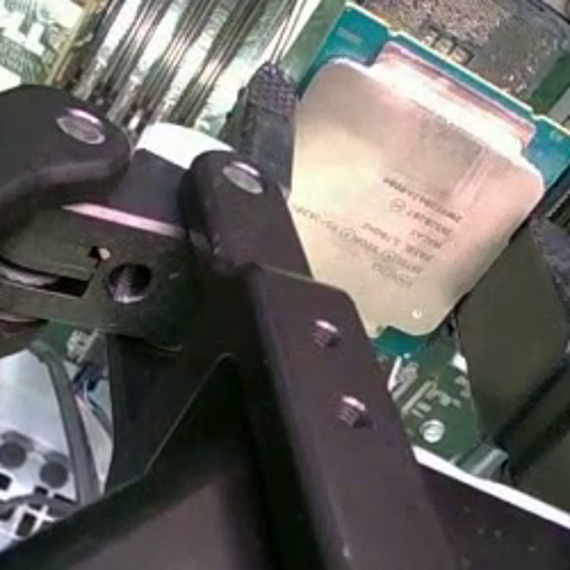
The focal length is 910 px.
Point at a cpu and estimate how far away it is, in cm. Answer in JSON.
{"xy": [409, 194], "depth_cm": 14.6}
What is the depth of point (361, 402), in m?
0.080
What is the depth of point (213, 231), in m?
0.098
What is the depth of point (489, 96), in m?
0.145
